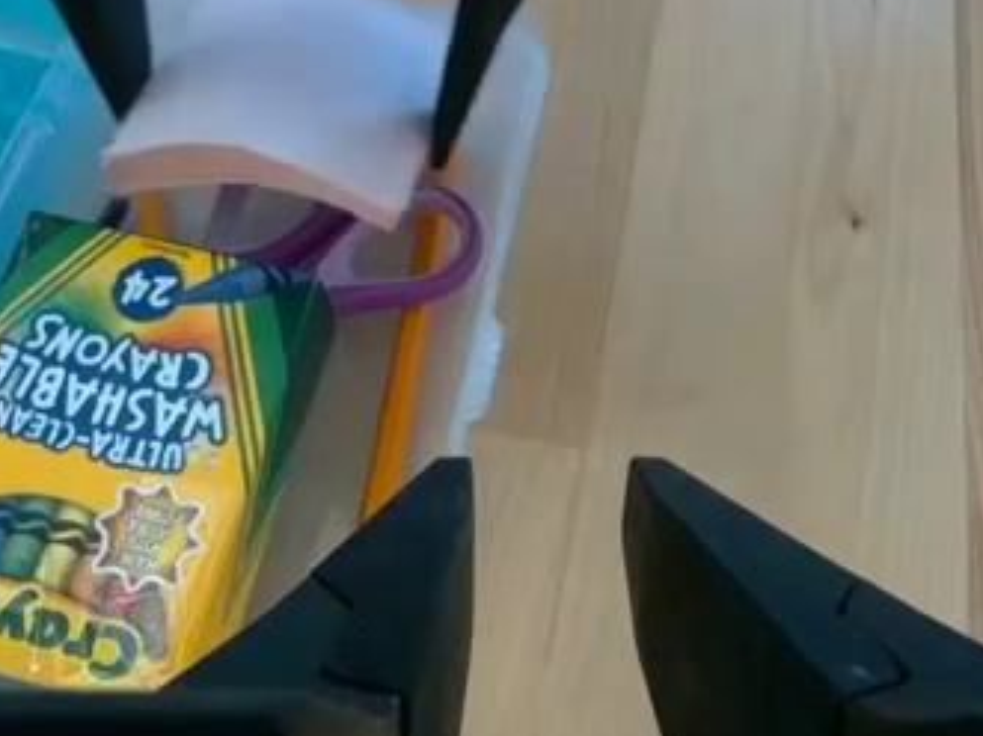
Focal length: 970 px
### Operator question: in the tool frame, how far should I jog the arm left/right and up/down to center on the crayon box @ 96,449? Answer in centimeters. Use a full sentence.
The in-plane displacement from the gripper axis to the crayon box @ 96,449 amounts to 8.4 cm to the left and 3.1 cm down.

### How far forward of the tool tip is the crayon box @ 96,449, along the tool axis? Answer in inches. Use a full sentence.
Only counting the approach direction, the crayon box @ 96,449 is forward of the fingertip plane by 3.2 in.

